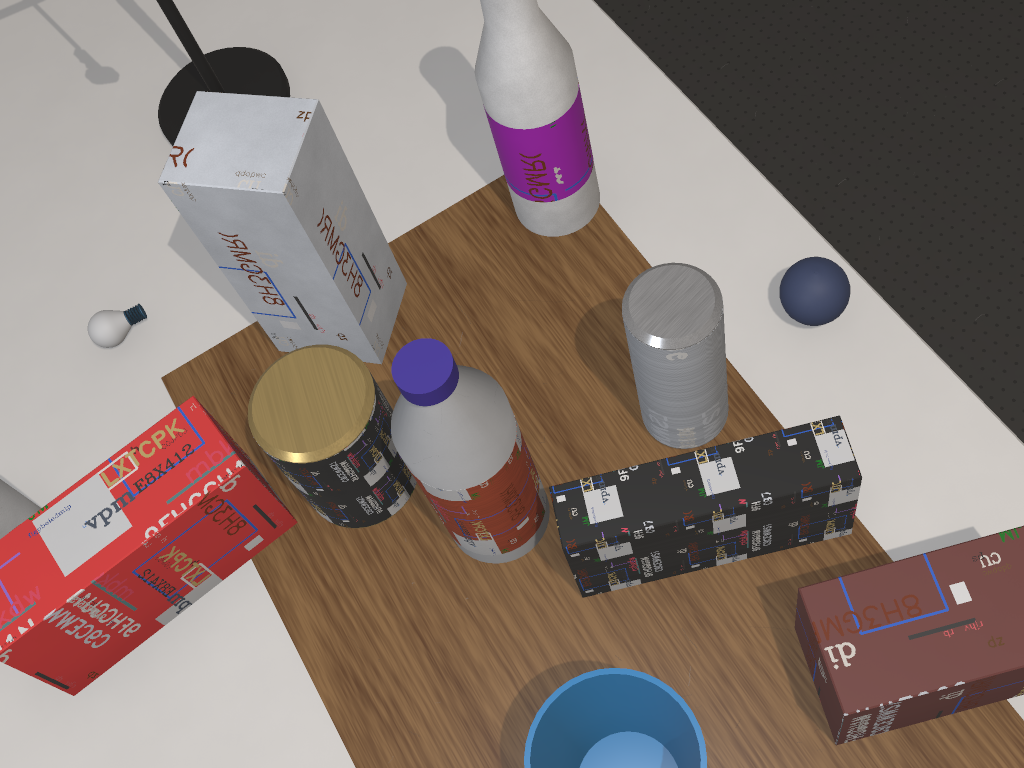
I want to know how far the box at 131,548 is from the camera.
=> 67.3 centimetres
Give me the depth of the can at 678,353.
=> 62.9 centimetres
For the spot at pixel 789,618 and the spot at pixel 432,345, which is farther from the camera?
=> the spot at pixel 789,618
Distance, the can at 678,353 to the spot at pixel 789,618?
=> 17.1 centimetres
